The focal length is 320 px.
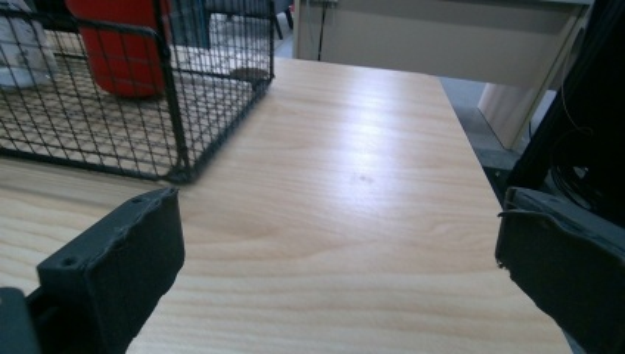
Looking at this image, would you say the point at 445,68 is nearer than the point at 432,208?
No

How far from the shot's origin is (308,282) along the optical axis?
0.164 metres

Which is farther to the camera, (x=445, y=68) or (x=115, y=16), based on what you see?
(x=445, y=68)

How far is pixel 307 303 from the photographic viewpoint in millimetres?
155

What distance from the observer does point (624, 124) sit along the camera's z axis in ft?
3.309

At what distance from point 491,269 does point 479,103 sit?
220.2 cm

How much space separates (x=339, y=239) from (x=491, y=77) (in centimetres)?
170.5

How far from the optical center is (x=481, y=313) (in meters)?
0.156

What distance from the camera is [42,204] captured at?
0.198 meters

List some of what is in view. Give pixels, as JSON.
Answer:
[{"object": "red mug", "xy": [117, 50]}]

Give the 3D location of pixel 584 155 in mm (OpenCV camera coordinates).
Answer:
(953, -74, 1111)

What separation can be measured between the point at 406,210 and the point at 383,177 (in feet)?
0.123

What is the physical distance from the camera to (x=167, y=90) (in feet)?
0.583

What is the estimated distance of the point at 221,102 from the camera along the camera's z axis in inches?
13.08

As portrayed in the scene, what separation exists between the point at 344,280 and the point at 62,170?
0.692 ft

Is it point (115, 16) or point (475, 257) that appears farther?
point (115, 16)

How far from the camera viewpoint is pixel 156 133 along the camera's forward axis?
0.271 metres

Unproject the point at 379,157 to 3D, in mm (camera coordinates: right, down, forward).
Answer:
(57, -16, 268)
